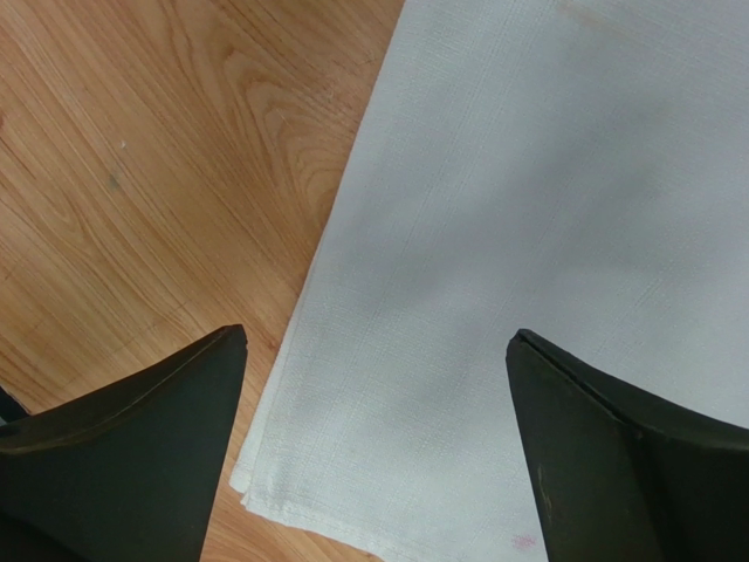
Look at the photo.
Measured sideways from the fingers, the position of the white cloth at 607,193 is 7.4 cm to the right.
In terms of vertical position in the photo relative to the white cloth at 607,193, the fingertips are further down.
